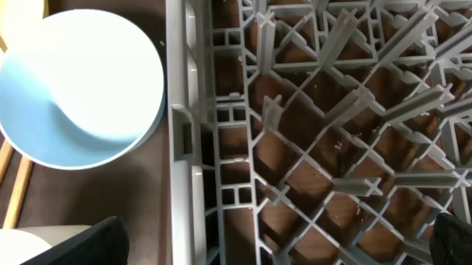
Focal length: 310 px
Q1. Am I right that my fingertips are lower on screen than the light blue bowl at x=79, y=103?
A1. yes

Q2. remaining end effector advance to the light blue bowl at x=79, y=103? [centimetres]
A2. 17.8 cm

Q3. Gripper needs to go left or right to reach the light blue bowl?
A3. left

